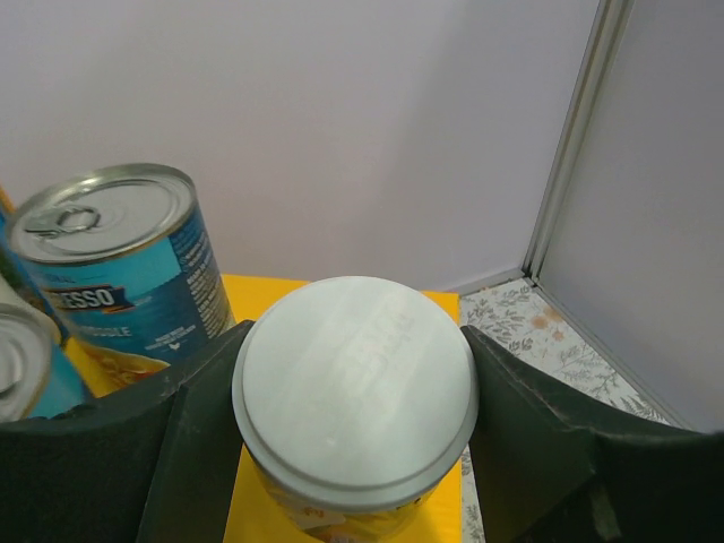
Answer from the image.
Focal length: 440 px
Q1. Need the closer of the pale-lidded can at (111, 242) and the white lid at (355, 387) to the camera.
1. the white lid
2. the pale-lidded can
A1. 1.

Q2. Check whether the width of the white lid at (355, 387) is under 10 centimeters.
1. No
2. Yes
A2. 2.

